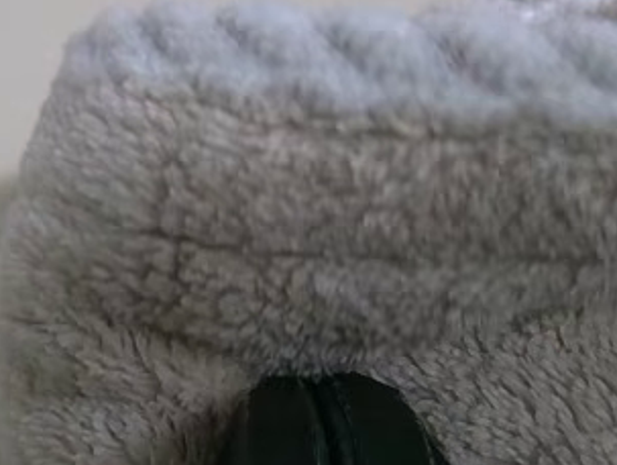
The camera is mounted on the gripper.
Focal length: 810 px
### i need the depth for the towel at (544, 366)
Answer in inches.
Approximately 3.5 inches.

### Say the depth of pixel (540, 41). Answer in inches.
Its depth is about 3.4 inches.

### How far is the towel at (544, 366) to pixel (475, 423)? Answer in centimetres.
~1.0 centimetres

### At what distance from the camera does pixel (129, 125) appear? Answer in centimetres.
About 8.0 centimetres from the camera.

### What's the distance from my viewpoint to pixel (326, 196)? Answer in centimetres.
8.1 centimetres, roughly.

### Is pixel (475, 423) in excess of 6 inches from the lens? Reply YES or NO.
NO

